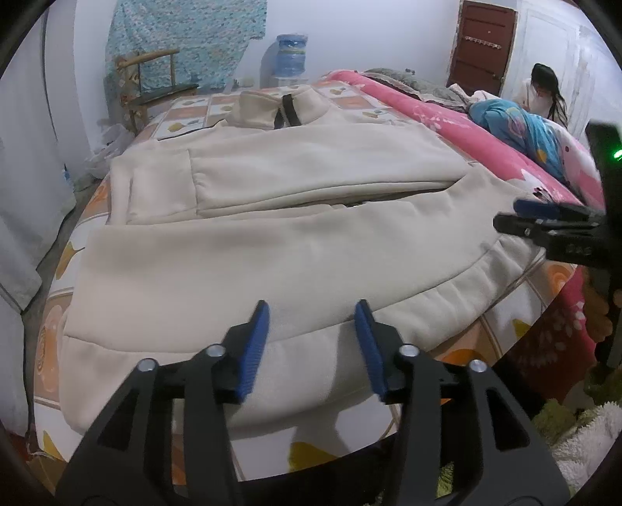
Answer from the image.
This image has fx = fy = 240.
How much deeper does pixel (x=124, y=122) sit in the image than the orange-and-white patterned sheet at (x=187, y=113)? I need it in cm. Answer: ~75.7 cm
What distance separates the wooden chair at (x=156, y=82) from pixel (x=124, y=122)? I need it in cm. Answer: ~43.2 cm
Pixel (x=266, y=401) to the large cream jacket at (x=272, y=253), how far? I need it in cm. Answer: ~9.2 cm
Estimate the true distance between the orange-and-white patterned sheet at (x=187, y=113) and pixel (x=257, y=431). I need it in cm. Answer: ~55.1 cm
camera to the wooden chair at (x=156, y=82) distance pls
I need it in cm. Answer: ~125.2 cm
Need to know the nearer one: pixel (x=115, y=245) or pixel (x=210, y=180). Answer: pixel (x=115, y=245)
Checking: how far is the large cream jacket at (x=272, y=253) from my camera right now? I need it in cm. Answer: ~15.6 cm
